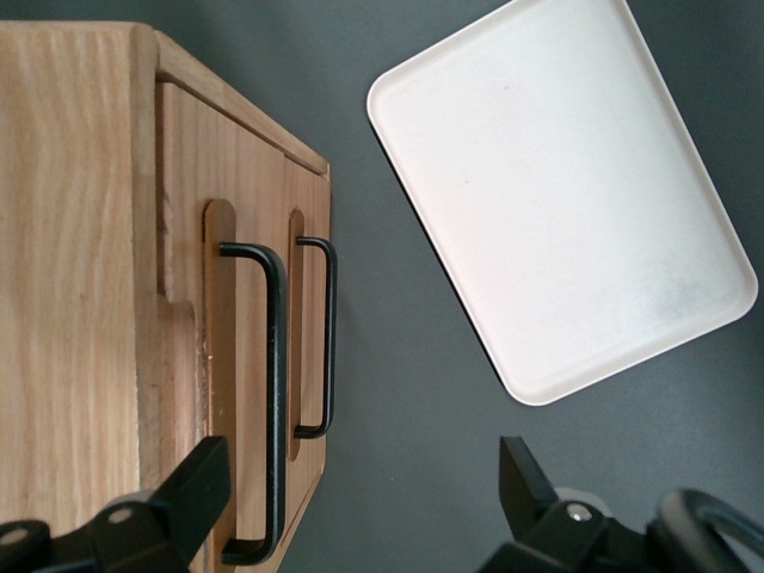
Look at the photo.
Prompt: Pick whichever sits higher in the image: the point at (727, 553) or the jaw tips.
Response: The jaw tips.

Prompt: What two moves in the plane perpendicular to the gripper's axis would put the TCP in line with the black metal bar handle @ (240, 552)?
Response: Left by 6.9 cm, down by 9.8 cm.

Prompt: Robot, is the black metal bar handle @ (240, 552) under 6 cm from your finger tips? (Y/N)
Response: N.

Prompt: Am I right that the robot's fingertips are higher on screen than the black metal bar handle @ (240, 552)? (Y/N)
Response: Y.

